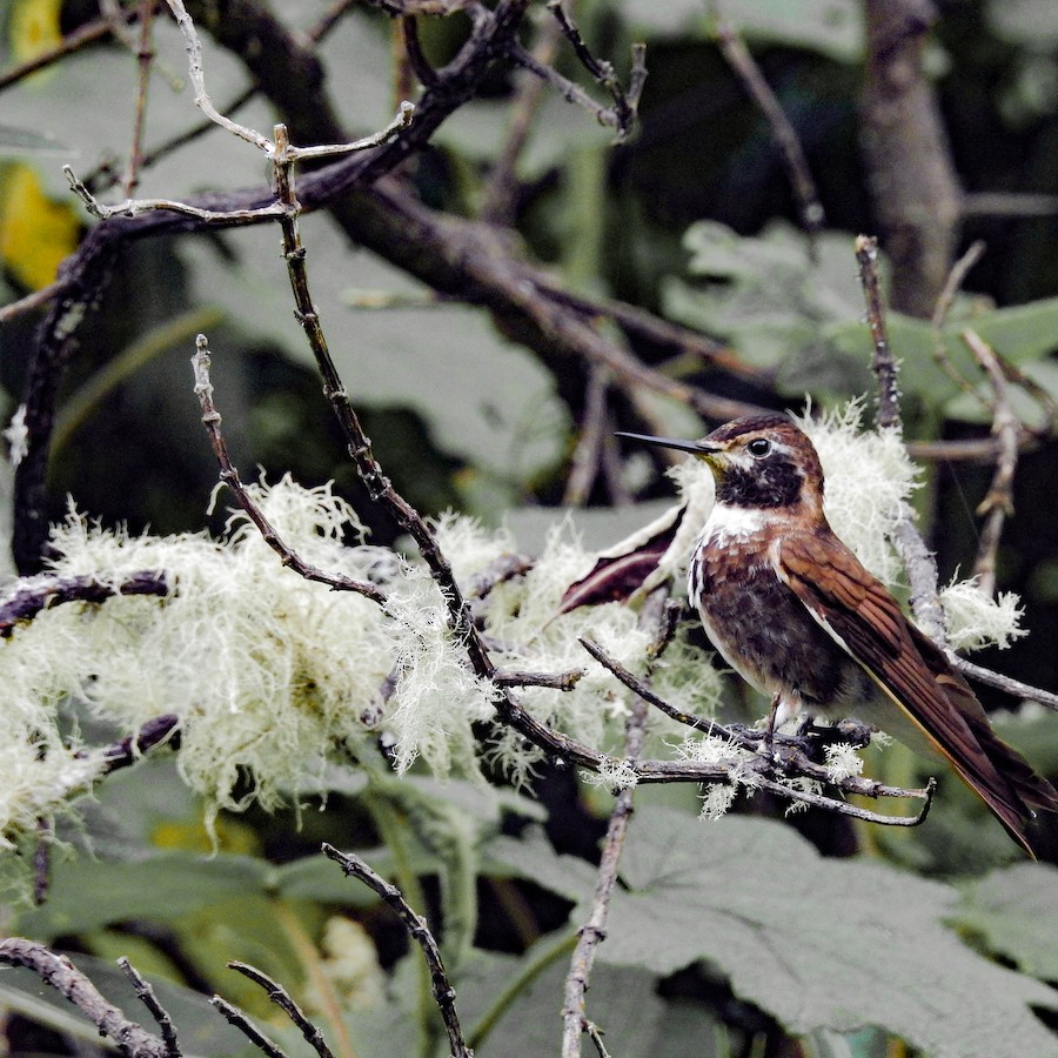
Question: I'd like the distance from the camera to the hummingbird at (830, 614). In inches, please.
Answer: It's 15.9 inches away.

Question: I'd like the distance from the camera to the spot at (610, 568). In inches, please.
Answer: It's 16.9 inches away.

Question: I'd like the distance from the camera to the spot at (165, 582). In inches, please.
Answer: It's 16.0 inches away.

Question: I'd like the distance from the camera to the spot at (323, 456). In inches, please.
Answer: It's 29.8 inches away.

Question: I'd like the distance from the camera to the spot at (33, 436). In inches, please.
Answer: It's 17.8 inches away.

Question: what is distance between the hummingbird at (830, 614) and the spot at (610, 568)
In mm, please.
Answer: Roughly 50 millimetres in a straight line.

